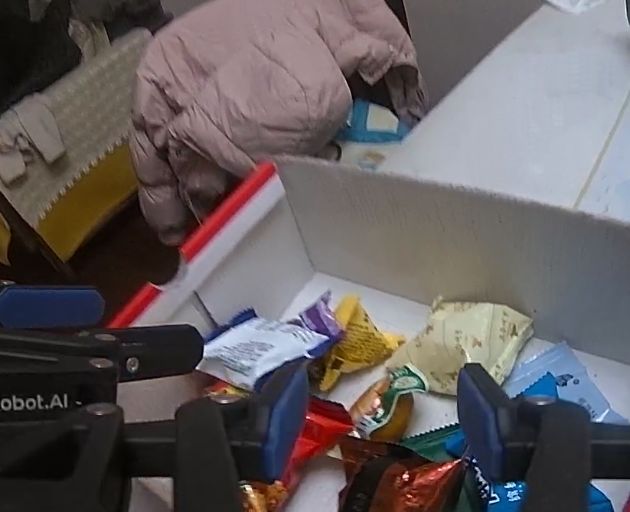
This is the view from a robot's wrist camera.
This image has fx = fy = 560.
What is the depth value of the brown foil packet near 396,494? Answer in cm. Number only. 23.7
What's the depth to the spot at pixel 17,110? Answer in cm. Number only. 146.8
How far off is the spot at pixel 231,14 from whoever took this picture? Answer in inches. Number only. 38.8
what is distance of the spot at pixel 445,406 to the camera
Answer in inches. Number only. 12.9
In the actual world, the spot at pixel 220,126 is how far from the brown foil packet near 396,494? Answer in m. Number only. 0.805
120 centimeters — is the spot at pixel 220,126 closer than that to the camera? yes
